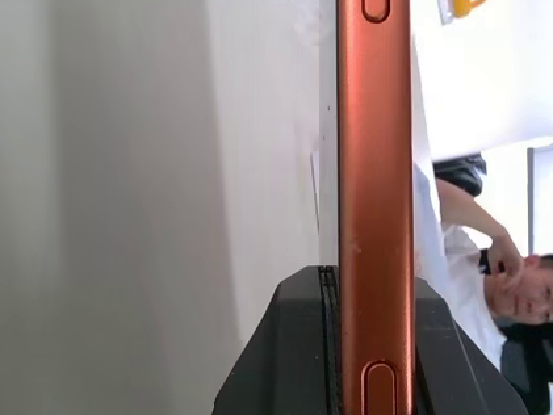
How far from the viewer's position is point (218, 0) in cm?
18.6

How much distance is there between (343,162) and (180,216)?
7.9 centimetres

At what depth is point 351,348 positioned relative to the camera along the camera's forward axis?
0.203 ft

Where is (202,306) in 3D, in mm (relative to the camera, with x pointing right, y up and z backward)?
(-20, -27, -139)

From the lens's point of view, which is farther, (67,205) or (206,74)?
(206,74)

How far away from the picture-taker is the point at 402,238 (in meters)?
0.064

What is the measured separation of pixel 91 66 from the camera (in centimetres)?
11.7

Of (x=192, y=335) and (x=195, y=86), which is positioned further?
(x=195, y=86)

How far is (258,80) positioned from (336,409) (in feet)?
0.535

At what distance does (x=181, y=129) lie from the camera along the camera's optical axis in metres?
0.148

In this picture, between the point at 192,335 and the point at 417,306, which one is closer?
the point at 417,306

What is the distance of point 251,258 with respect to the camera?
0.173 meters

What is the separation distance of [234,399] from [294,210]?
0.514ft

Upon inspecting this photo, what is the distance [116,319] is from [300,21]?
0.690ft

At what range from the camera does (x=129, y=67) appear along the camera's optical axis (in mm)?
130

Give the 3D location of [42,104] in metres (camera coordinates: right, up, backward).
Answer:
(-0.044, 0.020, -0.101)

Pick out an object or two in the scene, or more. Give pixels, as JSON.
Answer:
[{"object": "person", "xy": [507, 281]}]

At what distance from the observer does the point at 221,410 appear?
6.2 centimetres
